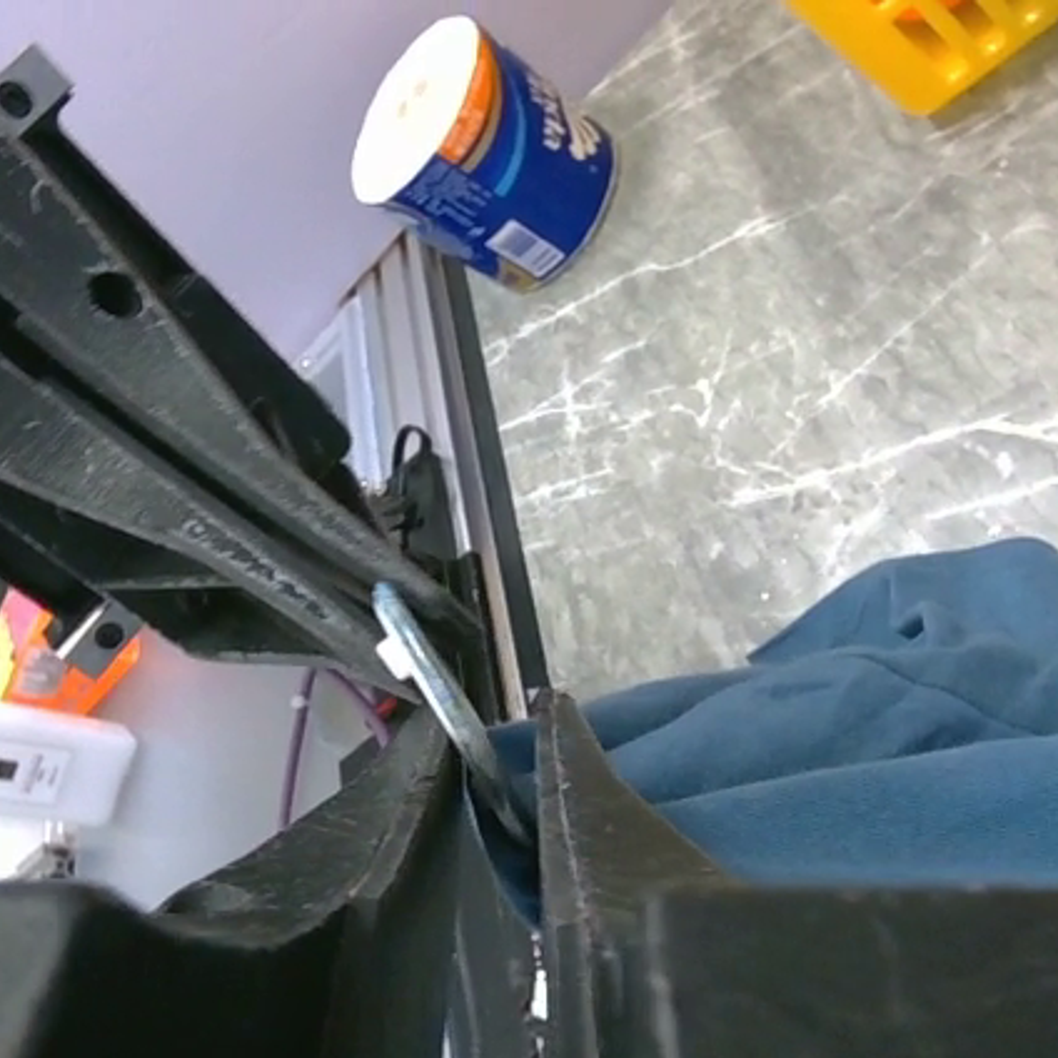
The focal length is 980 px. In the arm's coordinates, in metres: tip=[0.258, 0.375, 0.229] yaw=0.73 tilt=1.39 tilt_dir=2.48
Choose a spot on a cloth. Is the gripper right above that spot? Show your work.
Cloth: pixel (946, 724)
Spot straight below the gripper: (1008, 870)
Error right in the picture ≈ -0.011 m
Error up in the picture ≈ 0.046 m
Picture right, in the arm's axes = (cos(yaw), sin(yaw)) = (cos(0.73), sin(0.73)) = (0.745, 0.667)
Picture up, in the arm's axes = (-sin(yaw), cos(yaw)) = (-0.667, 0.745)
Move = error right × picture right + error up × picture up = -0.011 × (0.745, 0.667) + 0.046 × (-0.667, 0.745) = (-0.039, 0.027) m
Goal = tip + move = (0.258, 0.375) + (-0.039, 0.027) = (0.219, 0.402) m
Distance to move = √((-0.039)² + 0.027²) = 0.047 m
Lined up (within 0.02 m)? 0.047 ≥ 0.02, so no
